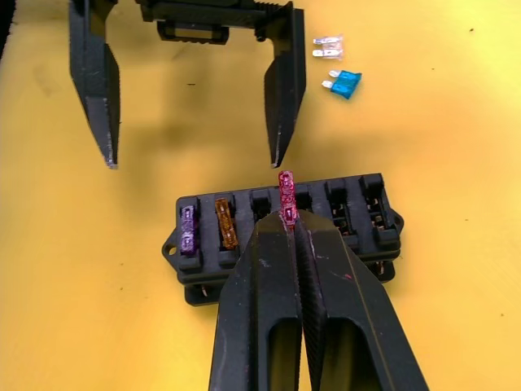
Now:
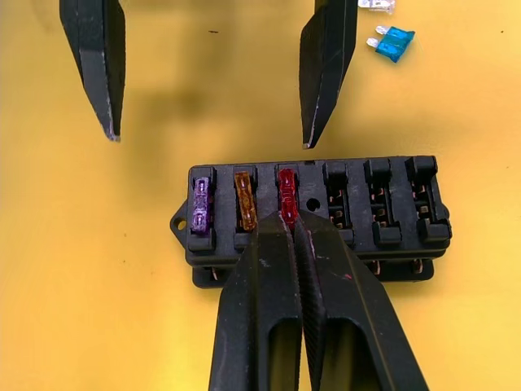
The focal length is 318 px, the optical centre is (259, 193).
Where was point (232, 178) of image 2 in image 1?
[213, 205]
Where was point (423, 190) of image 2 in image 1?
[376, 202]
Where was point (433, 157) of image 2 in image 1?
[379, 174]
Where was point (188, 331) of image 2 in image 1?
[182, 347]
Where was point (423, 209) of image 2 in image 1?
[378, 219]
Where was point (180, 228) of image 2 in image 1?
[171, 253]
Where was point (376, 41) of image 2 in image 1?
[330, 82]
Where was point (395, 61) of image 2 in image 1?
[347, 98]
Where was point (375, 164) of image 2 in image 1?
[333, 184]
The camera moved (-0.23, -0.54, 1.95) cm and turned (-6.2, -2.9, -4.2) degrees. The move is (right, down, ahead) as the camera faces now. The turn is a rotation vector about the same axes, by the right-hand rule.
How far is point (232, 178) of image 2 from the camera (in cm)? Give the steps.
In image 1: (213, 205)
Lens distortion: small
With the camera's turn undone = (213, 205) rotated by (6.2, 2.9, 4.2) degrees = (230, 168)
Shift in y = 168 - 178 = -10 px
Pixels from centre = 168 - 193 = -25 px
Depth = (focal length * move down - pixels from centre * move ahead) / shift = (318 * (-0.54) - (-25) * 1.95) / (-10) = (-171.72 - (-48.75)) / (-10) = -122.97 / (-10) = 12.3 cm
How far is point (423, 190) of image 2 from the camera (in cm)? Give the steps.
In image 1: (376, 202)
Lens distortion: small
With the camera's turn undone = (376, 202) rotated by (6.2, 2.9, 4.2) degrees = (395, 177)
Shift in x = 395 - 423 = -28 px
Pixels from centre = 395 - 259 = 136 px
Depth = (focal length * move right - pixels from centre * move ahead) / shift = (318 * (-0.23) - 136 * 1.95) / (-28) = (-73.14 - 265.2) / (-28) = -338.34 / (-28) = 12.1 cm
